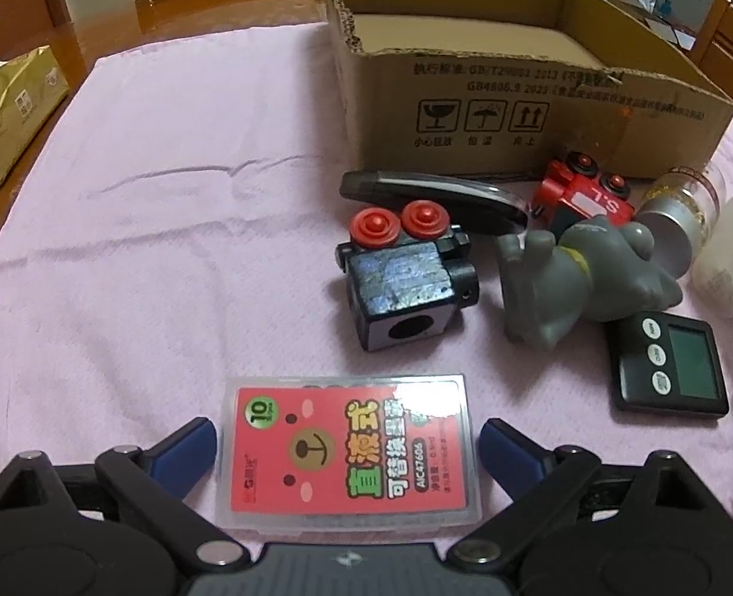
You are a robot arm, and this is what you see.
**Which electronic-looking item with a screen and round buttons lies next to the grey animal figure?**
A small black device

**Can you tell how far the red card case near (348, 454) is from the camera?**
134 millimetres.

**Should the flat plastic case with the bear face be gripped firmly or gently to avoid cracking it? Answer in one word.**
Gently

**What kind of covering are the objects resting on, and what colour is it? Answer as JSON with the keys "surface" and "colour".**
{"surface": "cloth", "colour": "pale pink"}

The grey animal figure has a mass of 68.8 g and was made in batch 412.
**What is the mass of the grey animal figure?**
The grey animal figure has a mass of 68.8 g.

